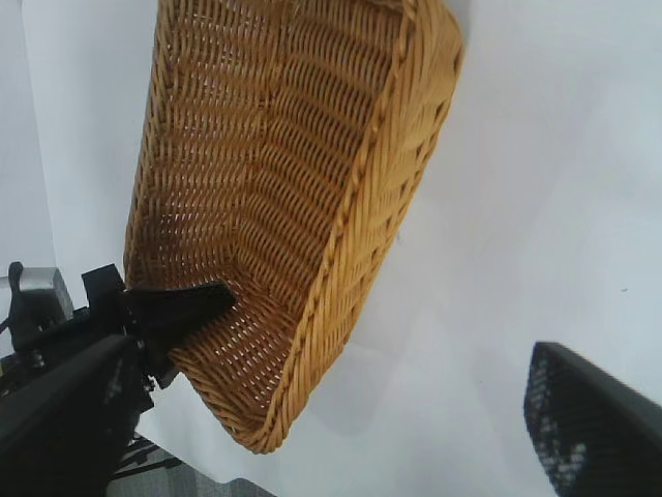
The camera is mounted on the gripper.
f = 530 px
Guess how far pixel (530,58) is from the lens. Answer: 25.9 cm.
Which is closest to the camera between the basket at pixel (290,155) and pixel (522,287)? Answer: Pixel (522,287).
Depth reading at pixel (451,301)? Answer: 30.1 cm.
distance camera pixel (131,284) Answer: 37.0 cm.
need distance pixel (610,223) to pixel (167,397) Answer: 44.3 cm.
